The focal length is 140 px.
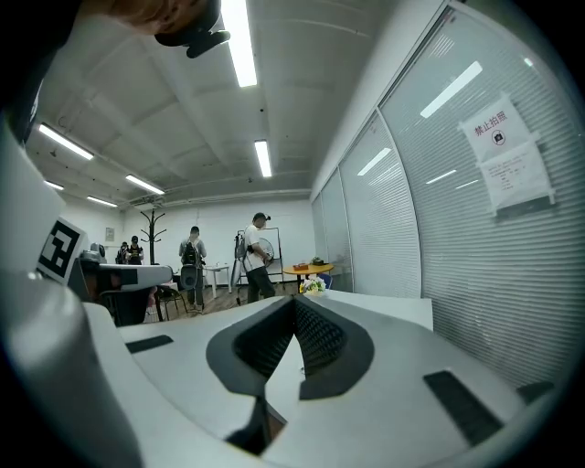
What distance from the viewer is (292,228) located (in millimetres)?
4366

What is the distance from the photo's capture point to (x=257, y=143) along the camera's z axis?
2.043m

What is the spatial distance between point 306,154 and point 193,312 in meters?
4.684

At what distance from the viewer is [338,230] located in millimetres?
2337

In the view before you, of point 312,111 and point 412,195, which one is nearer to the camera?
point 412,195

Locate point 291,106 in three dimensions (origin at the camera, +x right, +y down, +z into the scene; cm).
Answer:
(-6.0, -228.6, 205.4)

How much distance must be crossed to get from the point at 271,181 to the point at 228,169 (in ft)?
4.624

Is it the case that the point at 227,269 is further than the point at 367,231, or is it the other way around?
the point at 227,269

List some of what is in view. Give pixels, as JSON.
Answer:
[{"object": "round orange table", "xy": [311, 268]}]

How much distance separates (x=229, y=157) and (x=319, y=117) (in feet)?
8.712

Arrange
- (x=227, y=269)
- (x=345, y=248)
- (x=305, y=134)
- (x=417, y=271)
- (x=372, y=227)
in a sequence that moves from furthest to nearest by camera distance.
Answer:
(x=227, y=269) → (x=305, y=134) → (x=345, y=248) → (x=372, y=227) → (x=417, y=271)

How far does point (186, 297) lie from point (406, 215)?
4.788 meters

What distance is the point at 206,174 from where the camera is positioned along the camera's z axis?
406.7cm

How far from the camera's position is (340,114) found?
1636mm

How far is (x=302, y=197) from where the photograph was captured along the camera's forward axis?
4576 millimetres

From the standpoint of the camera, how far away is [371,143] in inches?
46.00

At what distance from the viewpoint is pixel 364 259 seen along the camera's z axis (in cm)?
158.7

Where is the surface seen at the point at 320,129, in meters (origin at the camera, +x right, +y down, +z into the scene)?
(0.555, -2.154, 2.549)
